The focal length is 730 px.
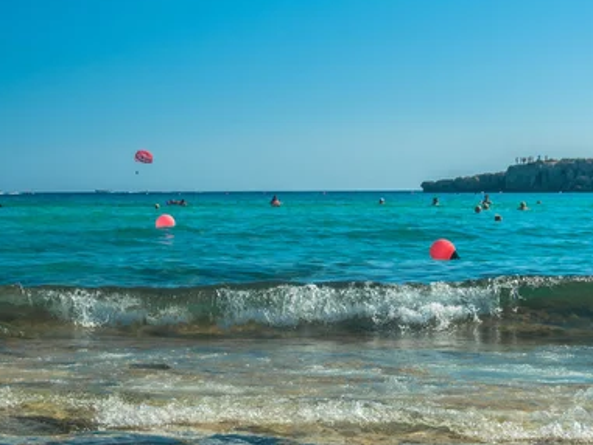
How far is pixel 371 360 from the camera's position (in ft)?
31.2

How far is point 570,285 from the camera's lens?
49.0 feet

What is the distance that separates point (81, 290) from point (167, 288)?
1.68 meters

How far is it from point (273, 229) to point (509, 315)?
21452 mm

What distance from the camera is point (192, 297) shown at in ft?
44.8

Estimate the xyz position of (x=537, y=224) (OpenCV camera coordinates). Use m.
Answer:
(12.82, 0.13, 40.24)

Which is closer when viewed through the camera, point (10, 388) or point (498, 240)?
point (10, 388)

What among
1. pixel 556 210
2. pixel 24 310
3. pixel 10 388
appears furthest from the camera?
pixel 556 210

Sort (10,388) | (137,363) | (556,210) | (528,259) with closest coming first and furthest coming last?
(10,388) < (137,363) < (528,259) < (556,210)

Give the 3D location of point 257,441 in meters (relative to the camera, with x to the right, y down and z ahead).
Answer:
(-0.28, 1.54, 5.10)

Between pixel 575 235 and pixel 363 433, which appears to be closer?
pixel 363 433

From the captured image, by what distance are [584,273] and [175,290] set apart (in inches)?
412

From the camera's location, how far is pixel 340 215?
173ft

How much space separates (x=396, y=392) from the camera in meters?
7.44

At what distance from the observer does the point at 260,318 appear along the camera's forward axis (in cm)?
1317

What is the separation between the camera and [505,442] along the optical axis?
5585mm

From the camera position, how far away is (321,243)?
26562mm

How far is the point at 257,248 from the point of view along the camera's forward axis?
81.2ft

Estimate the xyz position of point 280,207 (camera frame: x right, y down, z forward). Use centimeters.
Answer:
(-159, -147, 7292)

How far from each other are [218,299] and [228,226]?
2501 centimetres

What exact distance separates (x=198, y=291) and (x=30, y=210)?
5685 centimetres

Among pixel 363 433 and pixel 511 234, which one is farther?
pixel 511 234

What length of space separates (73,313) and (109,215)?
43.2 meters
